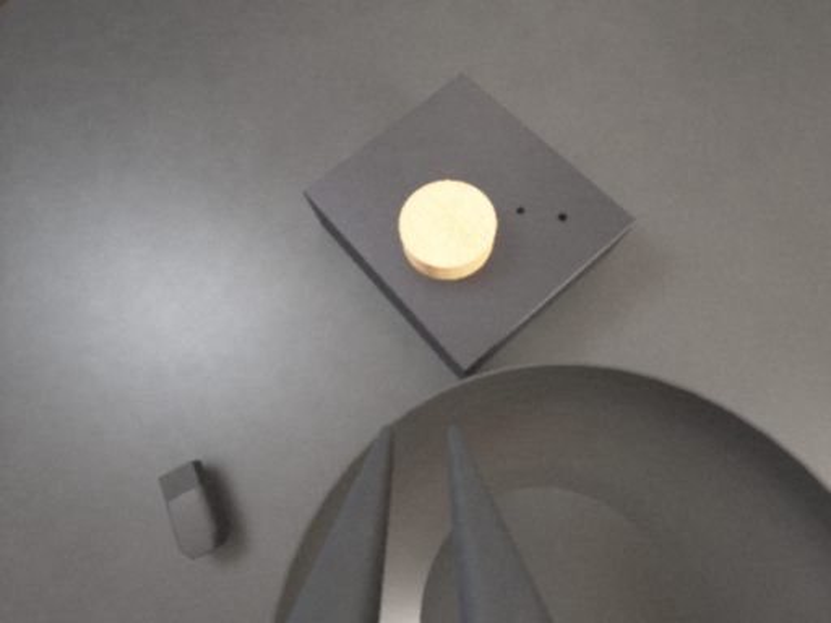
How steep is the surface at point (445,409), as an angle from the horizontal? approximately 61 degrees
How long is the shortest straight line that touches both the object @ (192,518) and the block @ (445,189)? approximately 4.8 inches
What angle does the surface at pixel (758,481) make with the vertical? approximately 35 degrees
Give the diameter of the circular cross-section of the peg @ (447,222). approximately 1.7 inches
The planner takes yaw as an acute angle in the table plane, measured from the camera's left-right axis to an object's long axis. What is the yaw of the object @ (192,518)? approximately 63 degrees
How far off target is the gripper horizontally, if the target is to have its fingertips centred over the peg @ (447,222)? approximately 3.7 inches
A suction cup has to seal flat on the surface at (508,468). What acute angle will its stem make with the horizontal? approximately 56 degrees
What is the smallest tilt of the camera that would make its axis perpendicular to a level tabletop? approximately 18 degrees
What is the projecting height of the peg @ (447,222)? approximately 0.6 inches
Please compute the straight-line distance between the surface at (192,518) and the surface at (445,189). approximately 7.4 inches
